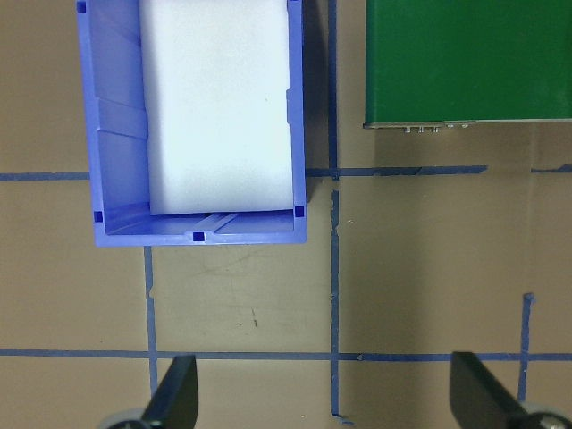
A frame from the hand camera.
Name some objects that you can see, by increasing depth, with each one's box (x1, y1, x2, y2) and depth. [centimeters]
blue plastic bin: [76, 0, 307, 247]; 40.8 cm
white foam sheet: [139, 0, 293, 214]; 47.6 cm

